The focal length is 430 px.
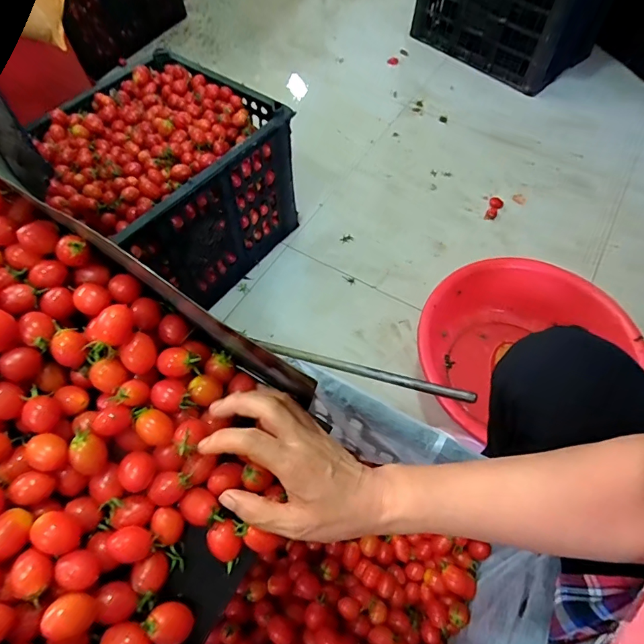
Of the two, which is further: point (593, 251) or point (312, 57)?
point (312, 57)

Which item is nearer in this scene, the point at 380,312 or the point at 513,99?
the point at 380,312

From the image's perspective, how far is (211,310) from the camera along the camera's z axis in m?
0.83

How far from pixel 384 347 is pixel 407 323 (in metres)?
0.07

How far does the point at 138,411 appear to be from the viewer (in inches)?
12.53

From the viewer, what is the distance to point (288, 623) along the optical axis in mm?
474

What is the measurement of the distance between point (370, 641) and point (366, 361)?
42.3cm

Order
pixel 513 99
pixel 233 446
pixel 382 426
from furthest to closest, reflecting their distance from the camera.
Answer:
pixel 513 99 → pixel 382 426 → pixel 233 446

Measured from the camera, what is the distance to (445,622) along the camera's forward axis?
19.37 inches

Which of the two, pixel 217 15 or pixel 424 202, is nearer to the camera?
pixel 424 202

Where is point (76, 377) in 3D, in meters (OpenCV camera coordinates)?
(-0.185, 0.042, 0.326)

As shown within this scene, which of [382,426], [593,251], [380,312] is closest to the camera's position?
[382,426]

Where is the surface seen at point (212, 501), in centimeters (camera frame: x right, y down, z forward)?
(-7.9, 13.1, 31.4)

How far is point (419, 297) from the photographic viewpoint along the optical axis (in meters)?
0.86

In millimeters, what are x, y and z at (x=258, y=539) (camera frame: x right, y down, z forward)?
(-45, 155, 308)

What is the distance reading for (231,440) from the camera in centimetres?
29.4

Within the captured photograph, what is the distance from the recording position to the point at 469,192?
98.1cm

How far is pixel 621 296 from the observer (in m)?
0.87

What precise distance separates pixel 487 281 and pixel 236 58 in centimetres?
93.5

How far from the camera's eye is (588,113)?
110.5cm

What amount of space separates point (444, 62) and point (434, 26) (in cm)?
9.7

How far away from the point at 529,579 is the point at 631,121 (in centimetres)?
120.3

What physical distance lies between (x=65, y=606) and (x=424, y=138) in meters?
1.06
